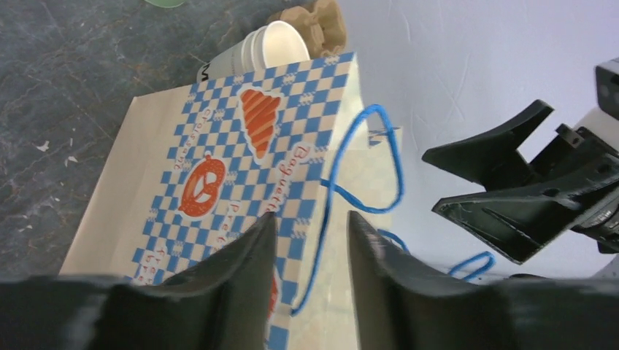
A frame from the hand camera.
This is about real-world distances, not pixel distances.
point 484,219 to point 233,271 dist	237 millimeters.
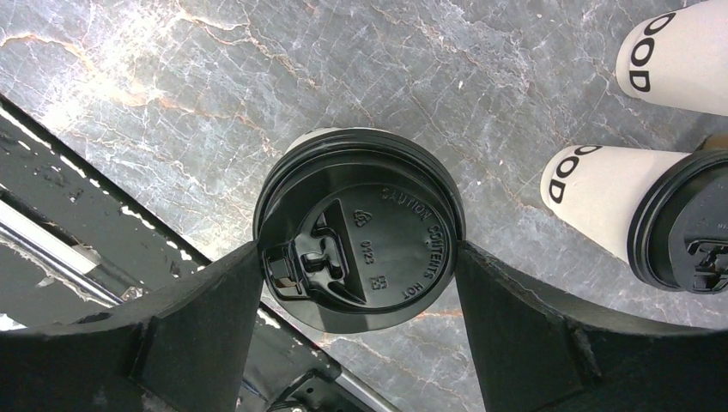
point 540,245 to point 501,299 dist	269 millimeters.
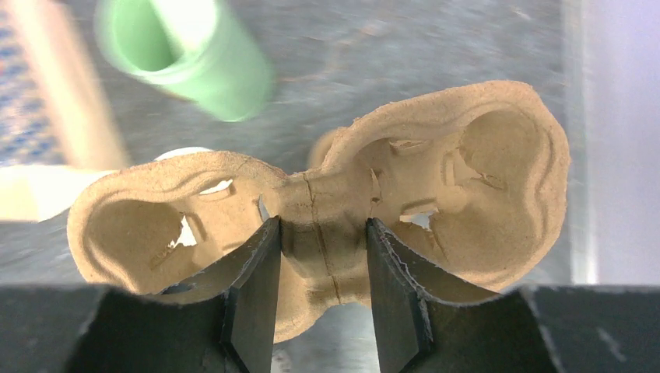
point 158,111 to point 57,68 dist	134 millimeters.
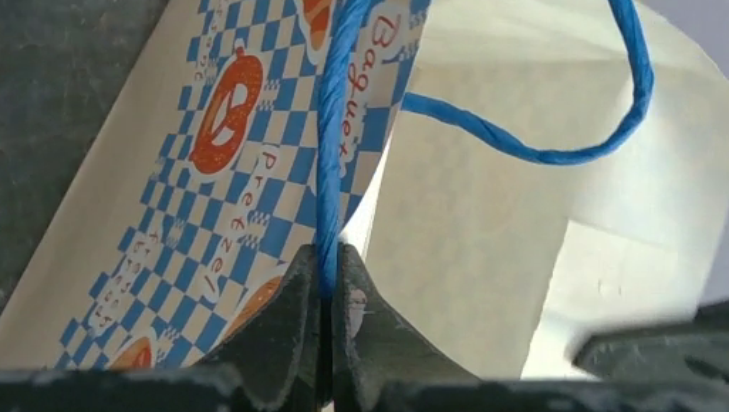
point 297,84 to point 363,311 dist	92 millimeters.
